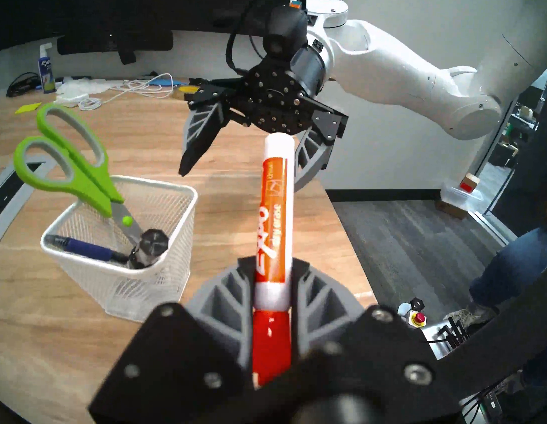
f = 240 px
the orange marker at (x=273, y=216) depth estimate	0.120 meters
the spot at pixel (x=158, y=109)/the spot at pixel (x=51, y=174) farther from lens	the spot at pixel (x=158, y=109)
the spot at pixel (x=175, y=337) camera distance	0.067 meters
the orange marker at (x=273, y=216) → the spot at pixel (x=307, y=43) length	0.213 meters
